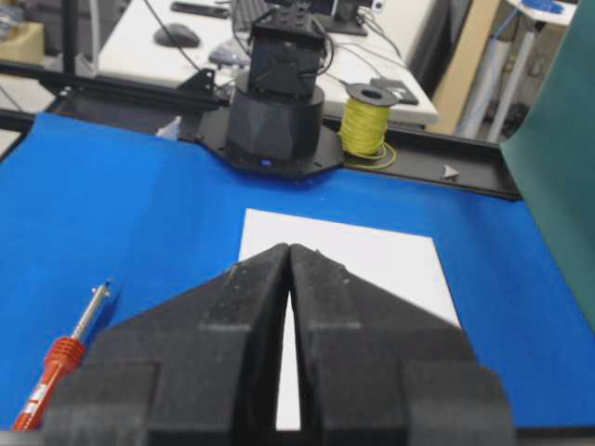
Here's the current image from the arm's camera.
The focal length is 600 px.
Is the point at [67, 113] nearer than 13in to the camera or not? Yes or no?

no

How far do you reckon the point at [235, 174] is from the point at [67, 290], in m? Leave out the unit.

0.275

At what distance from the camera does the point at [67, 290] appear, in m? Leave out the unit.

0.510

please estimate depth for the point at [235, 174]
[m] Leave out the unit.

0.727

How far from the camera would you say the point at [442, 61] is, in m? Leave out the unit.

2.311

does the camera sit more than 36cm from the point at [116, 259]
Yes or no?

yes

